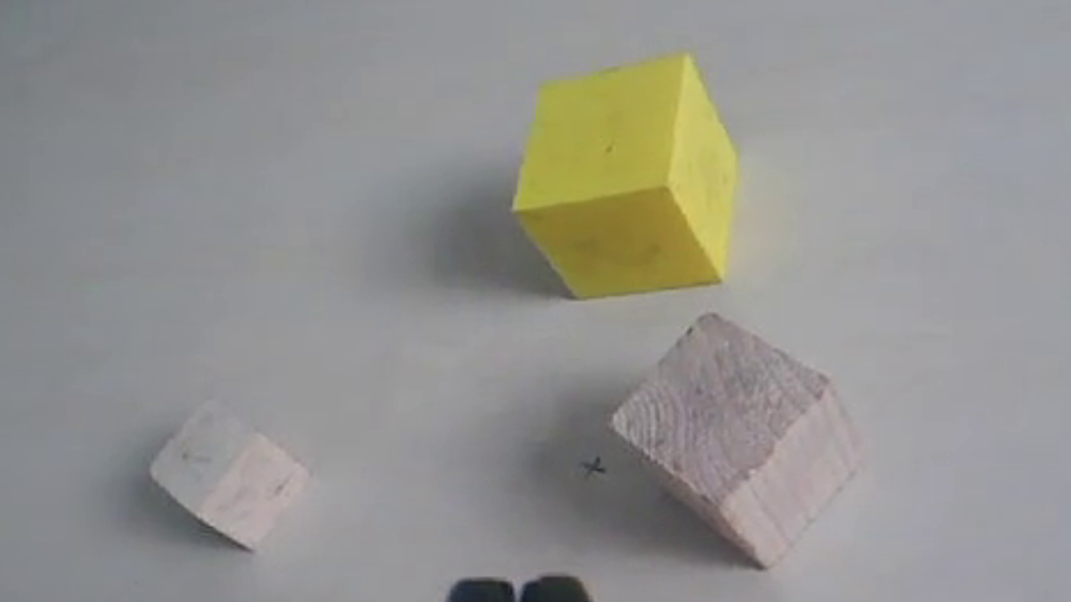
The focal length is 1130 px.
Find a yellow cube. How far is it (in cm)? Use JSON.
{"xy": [628, 175], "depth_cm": 38.5}
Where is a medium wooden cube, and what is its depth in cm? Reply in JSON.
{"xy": [741, 428], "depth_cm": 32.7}
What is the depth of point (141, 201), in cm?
63.4
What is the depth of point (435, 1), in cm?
59.6
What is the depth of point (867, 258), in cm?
39.4
